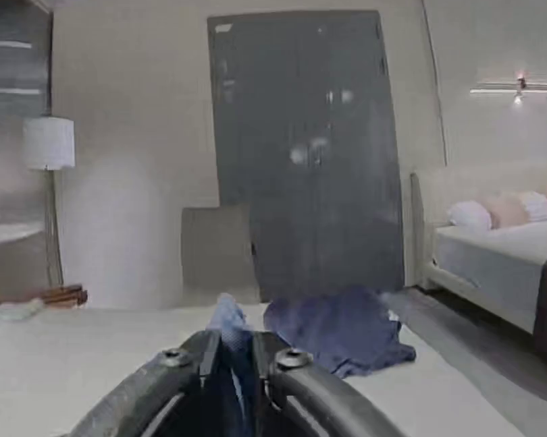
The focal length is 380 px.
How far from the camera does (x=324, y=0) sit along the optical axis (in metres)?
2.844

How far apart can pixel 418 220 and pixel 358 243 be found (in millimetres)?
510

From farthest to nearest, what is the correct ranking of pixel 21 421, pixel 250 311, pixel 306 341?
pixel 250 311 → pixel 306 341 → pixel 21 421

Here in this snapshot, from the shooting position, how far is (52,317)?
1.241 meters

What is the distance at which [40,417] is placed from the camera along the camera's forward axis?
62.1 centimetres

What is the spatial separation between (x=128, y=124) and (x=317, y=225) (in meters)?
1.700

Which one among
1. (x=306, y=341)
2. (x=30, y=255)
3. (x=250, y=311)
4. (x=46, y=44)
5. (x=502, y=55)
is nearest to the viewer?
(x=306, y=341)

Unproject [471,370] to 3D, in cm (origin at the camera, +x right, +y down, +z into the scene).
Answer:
(96.8, 75.7, 165.1)

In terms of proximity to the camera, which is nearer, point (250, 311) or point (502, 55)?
point (250, 311)

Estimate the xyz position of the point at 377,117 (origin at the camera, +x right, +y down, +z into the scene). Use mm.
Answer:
(847, -800, 2964)

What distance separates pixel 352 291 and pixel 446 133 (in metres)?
2.315

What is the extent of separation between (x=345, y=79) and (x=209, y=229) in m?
1.741

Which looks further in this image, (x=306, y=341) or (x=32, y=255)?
(x=32, y=255)

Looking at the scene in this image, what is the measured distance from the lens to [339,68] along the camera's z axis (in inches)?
114.59

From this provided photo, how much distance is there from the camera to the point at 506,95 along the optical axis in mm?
2975

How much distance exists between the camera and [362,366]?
2.652ft

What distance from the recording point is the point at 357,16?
2.873m

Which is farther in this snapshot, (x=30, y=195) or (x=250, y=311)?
(x=30, y=195)

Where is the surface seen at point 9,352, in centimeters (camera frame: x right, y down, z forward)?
(-76.0, 41.5, 91.1)

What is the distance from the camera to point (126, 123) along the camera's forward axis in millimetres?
2830

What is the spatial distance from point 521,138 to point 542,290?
6.933ft

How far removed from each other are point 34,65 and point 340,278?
3029mm

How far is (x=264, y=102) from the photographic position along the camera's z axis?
2.905m
